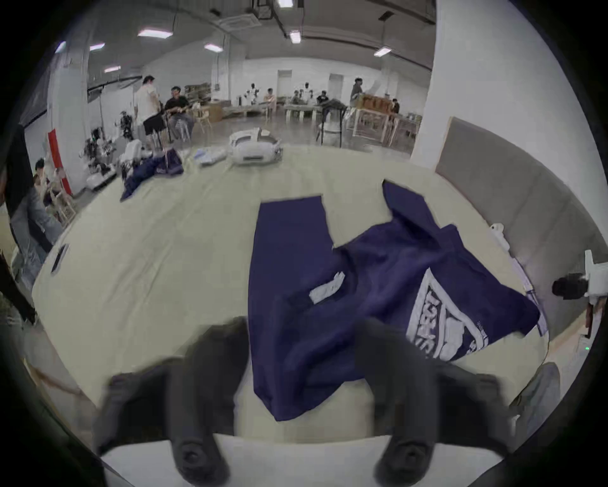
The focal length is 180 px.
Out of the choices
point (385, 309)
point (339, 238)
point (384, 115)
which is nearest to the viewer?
point (385, 309)

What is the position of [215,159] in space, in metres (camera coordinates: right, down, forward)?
(-0.423, -0.403, 0.732)

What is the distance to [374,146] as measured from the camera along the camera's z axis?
323.3 cm

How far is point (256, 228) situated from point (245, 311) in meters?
0.193

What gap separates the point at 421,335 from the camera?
222 millimetres

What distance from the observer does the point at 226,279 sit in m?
0.293

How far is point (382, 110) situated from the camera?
118.91 inches

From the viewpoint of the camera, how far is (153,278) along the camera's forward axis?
0.276 metres

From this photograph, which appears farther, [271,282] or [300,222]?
[300,222]

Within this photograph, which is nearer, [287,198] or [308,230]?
[308,230]

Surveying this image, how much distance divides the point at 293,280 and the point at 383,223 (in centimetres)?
26.7

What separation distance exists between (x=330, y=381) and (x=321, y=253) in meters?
0.223

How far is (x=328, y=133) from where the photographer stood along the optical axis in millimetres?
2640

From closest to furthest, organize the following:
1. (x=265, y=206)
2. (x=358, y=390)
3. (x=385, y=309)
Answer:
(x=358, y=390) → (x=385, y=309) → (x=265, y=206)

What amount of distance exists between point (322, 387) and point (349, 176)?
637mm

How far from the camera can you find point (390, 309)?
24.9 centimetres

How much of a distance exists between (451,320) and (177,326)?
0.464 m

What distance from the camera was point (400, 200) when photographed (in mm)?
497

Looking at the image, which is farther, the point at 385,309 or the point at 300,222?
the point at 300,222

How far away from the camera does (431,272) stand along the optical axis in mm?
300

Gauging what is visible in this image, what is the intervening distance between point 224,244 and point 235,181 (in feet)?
1.005

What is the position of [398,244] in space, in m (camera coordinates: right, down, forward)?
(0.207, 0.000, 0.361)

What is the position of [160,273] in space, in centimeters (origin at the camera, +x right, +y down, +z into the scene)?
(-29.1, 5.9, 28.7)
